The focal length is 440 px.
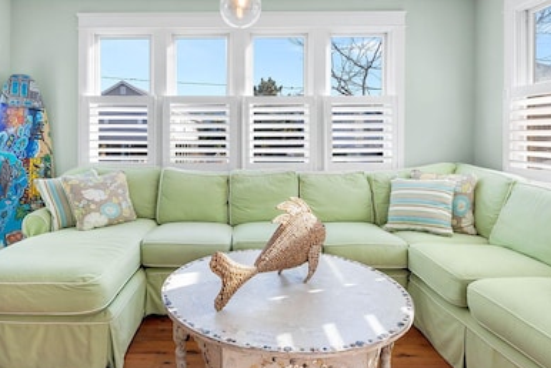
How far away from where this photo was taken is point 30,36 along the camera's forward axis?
3.67 meters

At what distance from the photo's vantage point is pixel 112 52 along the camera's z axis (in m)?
3.84

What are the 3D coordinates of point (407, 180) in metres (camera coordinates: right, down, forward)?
(0.99, -0.04, 3.43)

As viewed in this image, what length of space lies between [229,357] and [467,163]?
3293mm

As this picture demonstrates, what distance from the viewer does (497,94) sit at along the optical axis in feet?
12.2

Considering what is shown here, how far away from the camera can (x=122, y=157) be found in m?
3.82

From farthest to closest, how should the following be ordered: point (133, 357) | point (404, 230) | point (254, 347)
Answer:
point (404, 230), point (133, 357), point (254, 347)

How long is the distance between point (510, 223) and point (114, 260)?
2.38m

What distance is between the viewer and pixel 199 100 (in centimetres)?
379

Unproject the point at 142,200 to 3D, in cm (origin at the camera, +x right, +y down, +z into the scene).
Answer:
(-107, 13, 342)

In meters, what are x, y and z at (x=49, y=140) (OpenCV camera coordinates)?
(-2.01, -0.39, 3.68)

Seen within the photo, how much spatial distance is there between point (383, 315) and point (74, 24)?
351cm

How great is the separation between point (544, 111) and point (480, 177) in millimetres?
611

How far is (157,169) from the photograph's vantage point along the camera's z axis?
3612mm

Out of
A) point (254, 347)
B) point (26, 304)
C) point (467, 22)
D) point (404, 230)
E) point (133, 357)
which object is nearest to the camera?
point (254, 347)

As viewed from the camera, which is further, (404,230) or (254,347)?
(404,230)

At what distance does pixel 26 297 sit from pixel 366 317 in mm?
1578

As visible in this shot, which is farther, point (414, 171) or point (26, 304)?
point (414, 171)

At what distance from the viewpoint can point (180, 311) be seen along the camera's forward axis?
5.63 ft

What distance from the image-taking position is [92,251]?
2.42m

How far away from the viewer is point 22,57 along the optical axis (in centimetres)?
369

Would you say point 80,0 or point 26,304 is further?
point 80,0

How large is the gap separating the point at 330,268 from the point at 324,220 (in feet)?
4.09
